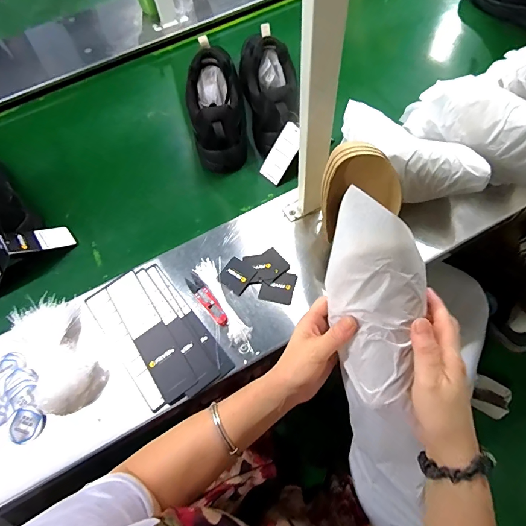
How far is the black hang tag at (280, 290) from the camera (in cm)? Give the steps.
Opposite edges: (261, 283), (293, 291)
Physical span ≈ 5.2 cm
Span in pixels = √((293 - 261)² + (291 - 283)²) = 33 px
Focal length ≈ 350 px
Depth = focal length · physical span / span in pixels = 350 · 5.2 / 33 = 55.2 cm
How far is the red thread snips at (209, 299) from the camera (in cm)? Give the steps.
Opposite edges: (186, 277), (225, 326)
Physical span ≈ 9.8 cm
Span in pixels = √((225 - 186)² + (326 - 277)²) = 63 px
Depth = focal length · physical span / span in pixels = 350 · 9.8 / 63 = 54.4 cm
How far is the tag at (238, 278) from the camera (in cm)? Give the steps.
Opposite edges: (249, 264), (228, 289)
Physical span ≈ 5.2 cm
Span in pixels = √((249 - 228)² + (289 - 264)²) = 33 px
Depth = focal length · physical span / span in pixels = 350 · 5.2 / 33 = 55.2 cm
